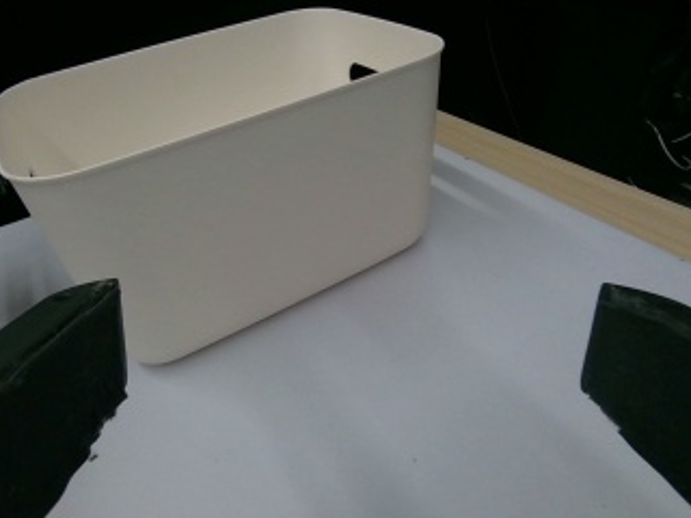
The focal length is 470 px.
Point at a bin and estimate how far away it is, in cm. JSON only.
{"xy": [217, 156], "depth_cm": 22.9}
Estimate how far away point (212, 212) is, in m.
0.246
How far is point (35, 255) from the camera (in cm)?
42.0
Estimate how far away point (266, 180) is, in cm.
25.2
